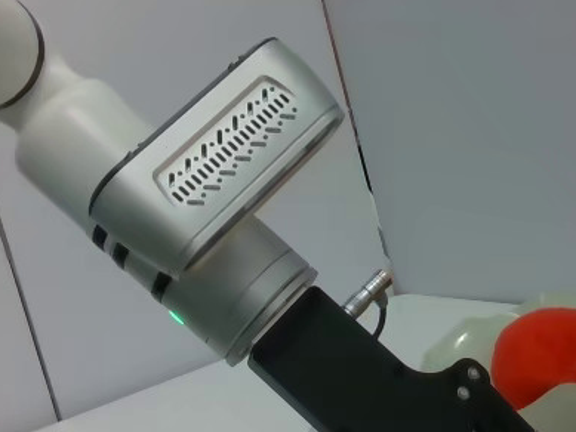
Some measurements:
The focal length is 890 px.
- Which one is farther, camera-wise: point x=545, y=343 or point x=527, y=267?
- It would be point x=527, y=267.
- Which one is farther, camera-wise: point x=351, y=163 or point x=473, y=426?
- It would be point x=351, y=163.
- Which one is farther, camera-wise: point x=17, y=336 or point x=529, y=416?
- It would be point x=17, y=336.
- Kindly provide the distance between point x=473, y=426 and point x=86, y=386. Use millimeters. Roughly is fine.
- It's about 622 millimeters.
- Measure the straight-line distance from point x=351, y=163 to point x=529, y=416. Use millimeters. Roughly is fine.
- It comes to 606 millimeters.
